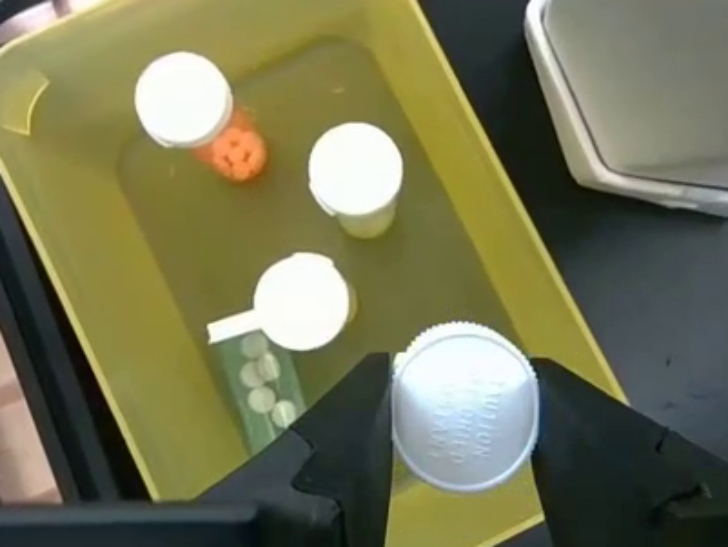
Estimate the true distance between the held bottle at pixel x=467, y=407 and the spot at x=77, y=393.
Around 190 mm
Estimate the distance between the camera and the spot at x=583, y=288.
Around 242 mm
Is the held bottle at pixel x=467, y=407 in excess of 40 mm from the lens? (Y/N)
Y
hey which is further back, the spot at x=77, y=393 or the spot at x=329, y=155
The spot at x=77, y=393
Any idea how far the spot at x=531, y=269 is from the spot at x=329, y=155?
Around 73 mm
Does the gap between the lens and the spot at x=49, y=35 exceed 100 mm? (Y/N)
Y
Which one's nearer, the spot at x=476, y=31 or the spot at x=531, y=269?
The spot at x=531, y=269
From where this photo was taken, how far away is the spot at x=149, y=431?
Around 185 mm
